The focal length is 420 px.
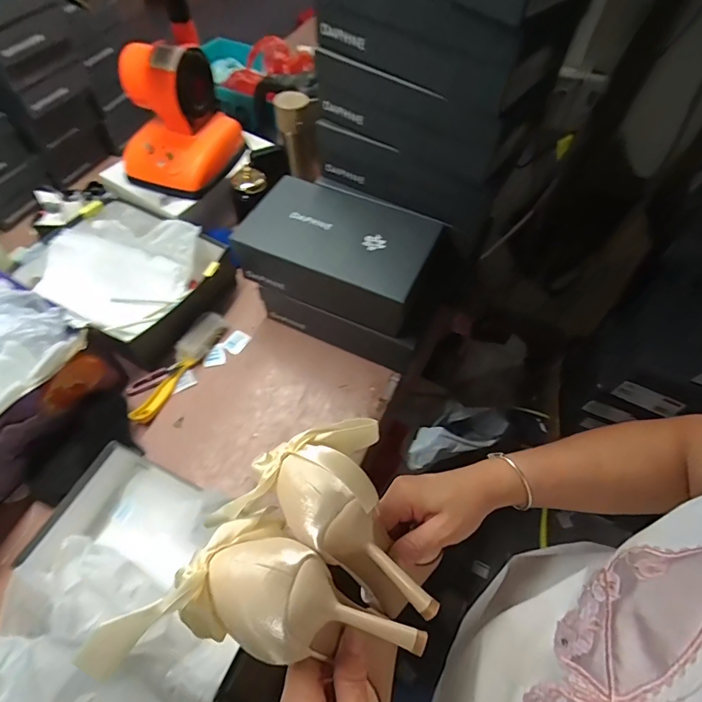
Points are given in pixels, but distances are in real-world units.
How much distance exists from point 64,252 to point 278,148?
1.506ft

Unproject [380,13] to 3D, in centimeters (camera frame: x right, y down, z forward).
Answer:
(3.5, -40.5, 50.1)

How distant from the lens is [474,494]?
357 mm

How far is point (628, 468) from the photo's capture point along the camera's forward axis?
368 mm

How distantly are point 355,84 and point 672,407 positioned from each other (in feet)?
2.417

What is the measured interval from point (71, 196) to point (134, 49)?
1.083 feet

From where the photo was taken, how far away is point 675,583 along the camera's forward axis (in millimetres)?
230

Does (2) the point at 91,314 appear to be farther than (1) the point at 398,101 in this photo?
Yes

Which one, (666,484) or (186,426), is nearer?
(666,484)

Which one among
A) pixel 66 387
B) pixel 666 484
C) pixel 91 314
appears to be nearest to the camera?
pixel 666 484

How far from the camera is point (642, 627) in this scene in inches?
9.12

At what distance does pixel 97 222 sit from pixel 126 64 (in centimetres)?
28.8

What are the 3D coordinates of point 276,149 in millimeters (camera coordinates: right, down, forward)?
(-154, -416, 861)

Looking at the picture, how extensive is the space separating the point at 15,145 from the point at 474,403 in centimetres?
118.3

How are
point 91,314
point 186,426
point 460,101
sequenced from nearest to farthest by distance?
point 460,101, point 186,426, point 91,314

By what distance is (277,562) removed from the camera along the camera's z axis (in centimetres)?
25.8

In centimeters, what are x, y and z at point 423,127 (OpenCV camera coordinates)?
(9.8, -30.0, 56.0)

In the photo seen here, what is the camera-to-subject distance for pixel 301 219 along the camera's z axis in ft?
2.206

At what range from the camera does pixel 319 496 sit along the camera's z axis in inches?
11.07

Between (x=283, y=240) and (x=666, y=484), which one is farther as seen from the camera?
(x=283, y=240)

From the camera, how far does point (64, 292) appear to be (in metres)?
0.777

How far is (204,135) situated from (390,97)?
42.0 centimetres

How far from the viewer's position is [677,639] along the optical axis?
0.704 ft
